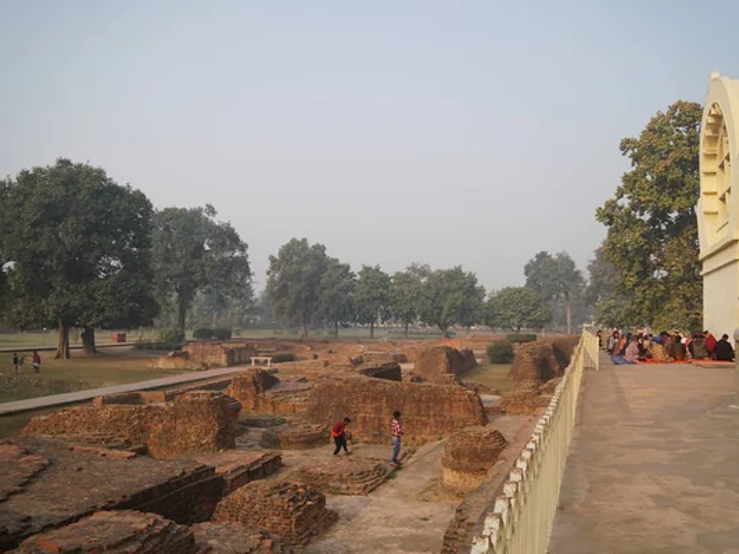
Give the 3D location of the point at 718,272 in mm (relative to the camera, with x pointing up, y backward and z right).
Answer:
(114, -14335, 8369)

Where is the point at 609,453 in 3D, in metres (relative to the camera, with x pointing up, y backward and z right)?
(-1.47, -4.98, 2.00)

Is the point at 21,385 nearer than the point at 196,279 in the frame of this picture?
Yes

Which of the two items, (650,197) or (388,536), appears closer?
(388,536)

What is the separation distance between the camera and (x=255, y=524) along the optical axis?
26.4ft

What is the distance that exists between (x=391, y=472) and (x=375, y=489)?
121cm

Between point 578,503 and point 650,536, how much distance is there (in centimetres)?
61

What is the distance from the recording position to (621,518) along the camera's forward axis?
3.39m

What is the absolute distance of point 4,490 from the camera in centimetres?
707

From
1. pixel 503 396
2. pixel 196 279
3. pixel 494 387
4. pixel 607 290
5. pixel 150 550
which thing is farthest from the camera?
pixel 607 290

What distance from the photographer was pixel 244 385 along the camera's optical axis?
20.1 metres

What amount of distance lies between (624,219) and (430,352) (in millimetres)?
11098

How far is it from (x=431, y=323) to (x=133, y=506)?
56.9 metres

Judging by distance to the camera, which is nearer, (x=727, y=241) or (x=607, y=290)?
(x=727, y=241)

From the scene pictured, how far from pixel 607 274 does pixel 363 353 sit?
44.5 meters

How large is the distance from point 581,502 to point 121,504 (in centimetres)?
550

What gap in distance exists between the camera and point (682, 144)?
22151 millimetres

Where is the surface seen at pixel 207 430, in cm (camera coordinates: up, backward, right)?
(-340, -1322, -360)

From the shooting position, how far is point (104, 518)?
18.8 feet

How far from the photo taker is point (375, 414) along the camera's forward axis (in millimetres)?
15297

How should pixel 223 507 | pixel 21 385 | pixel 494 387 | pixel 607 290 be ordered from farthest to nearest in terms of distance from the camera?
1. pixel 607 290
2. pixel 494 387
3. pixel 21 385
4. pixel 223 507

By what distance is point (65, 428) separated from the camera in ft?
44.2

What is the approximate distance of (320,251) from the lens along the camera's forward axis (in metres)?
67.4
